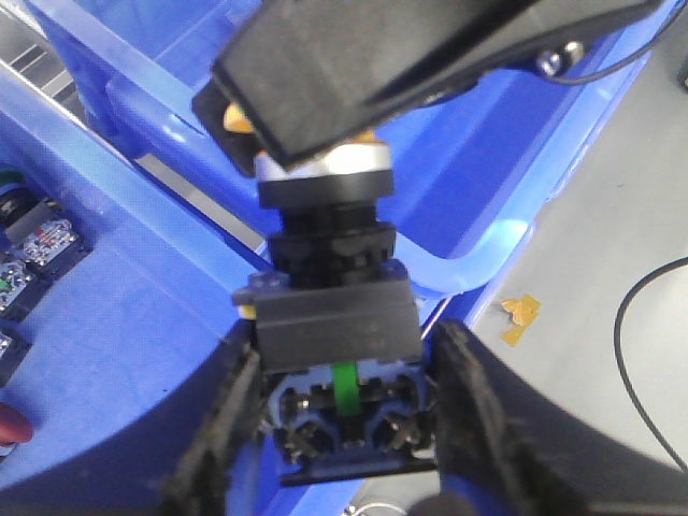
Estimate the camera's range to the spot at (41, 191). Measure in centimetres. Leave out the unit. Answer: 37
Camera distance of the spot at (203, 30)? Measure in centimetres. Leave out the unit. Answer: 46
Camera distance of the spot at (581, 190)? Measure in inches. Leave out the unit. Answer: 53
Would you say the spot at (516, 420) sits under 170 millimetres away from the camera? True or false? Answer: True
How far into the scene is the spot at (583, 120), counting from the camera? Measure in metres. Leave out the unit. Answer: 0.27
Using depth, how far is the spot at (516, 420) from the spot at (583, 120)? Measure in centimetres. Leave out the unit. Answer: 24
